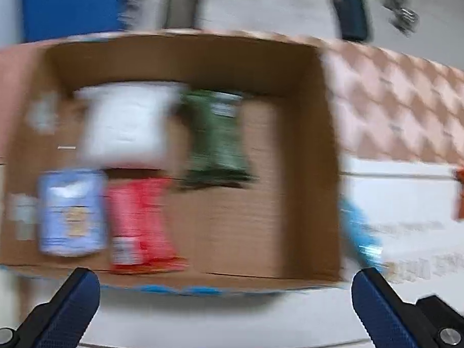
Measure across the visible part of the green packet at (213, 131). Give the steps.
Actual size ≈ 11.2 cm
Endpoints: (211, 91), (217, 186)
Apparent size = √((217 − 211)² + (186 − 91)²) = 95 px
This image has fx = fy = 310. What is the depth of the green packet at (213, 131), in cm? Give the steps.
Depth = focal length × actual size ÷ apparent size = 310 × 11.2 ÷ 95 = 36.5 cm
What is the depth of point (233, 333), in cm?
32.7
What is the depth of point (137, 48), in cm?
31.2
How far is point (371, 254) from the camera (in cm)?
35.3
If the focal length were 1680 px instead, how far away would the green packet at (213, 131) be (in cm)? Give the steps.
Depth = focal length × actual size ÷ apparent size = 1680 × 11.2 ÷ 95 = 198.1 cm
